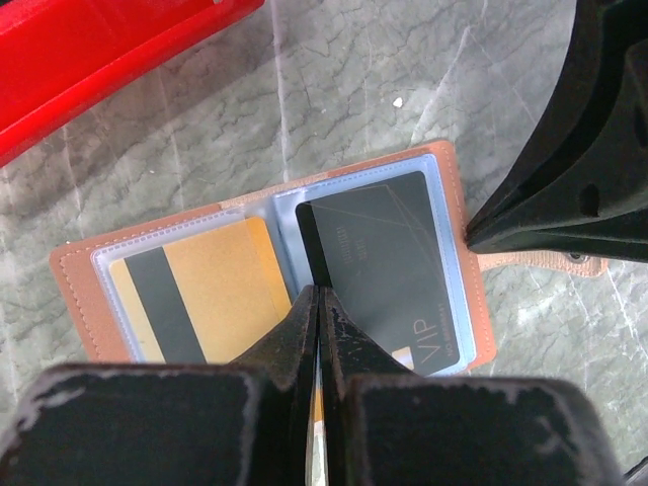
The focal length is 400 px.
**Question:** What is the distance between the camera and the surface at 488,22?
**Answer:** approximately 17.1 centimetres

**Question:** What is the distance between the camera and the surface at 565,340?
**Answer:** approximately 20.6 centimetres

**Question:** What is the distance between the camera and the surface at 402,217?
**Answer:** approximately 15.7 centimetres

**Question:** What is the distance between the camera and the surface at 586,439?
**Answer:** approximately 3.1 centimetres

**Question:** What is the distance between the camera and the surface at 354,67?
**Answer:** approximately 15.7 centimetres

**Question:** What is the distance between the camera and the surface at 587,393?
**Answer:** approximately 21.5 centimetres

